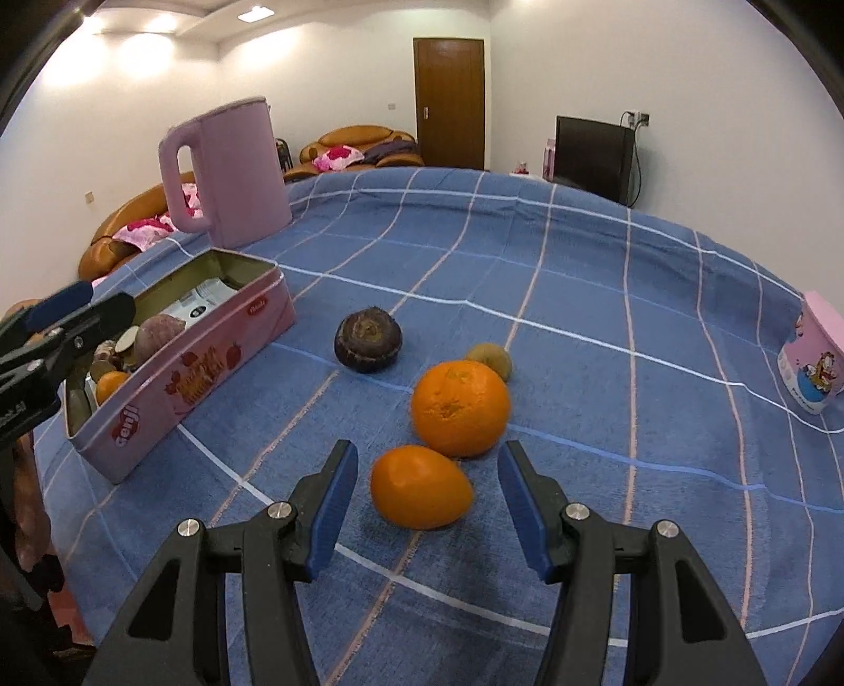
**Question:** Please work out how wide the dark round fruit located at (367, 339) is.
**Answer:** 3.9 centimetres

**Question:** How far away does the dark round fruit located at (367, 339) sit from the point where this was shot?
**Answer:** 18.7 centimetres

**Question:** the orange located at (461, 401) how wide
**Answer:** 4.4 centimetres

